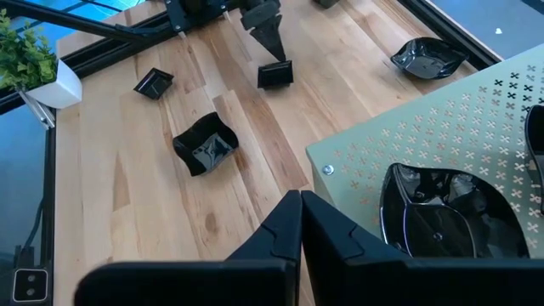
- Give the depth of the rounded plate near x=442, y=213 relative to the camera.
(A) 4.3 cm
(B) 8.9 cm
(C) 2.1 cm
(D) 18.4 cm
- D
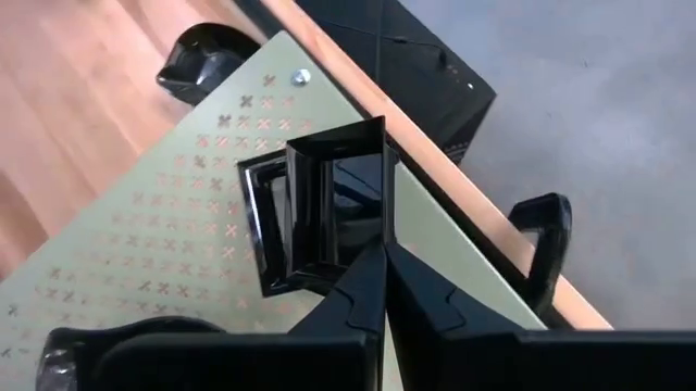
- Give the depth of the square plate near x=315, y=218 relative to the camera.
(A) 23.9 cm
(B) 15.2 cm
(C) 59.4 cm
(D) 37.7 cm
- B
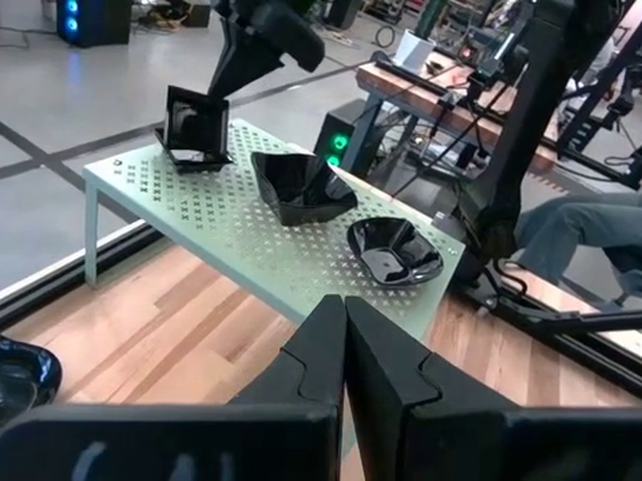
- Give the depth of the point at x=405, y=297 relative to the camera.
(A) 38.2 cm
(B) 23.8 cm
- A
